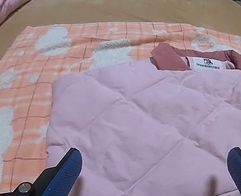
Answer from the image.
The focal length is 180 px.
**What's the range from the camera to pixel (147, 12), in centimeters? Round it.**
The depth is 59 cm.

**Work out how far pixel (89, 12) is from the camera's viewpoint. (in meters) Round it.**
Its depth is about 0.58 m.

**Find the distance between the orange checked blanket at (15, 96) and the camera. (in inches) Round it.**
Approximately 12 in.

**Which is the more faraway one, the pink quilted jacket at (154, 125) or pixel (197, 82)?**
Pixel (197, 82), it's more distant.

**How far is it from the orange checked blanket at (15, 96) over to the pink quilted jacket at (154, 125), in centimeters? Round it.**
I get 26 cm.

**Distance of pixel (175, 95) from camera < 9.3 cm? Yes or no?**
No

